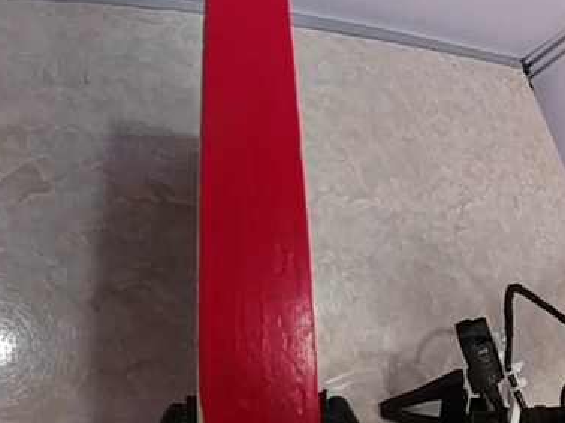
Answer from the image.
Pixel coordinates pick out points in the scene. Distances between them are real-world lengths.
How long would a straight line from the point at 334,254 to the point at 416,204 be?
around 136 mm
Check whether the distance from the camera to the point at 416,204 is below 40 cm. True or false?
false
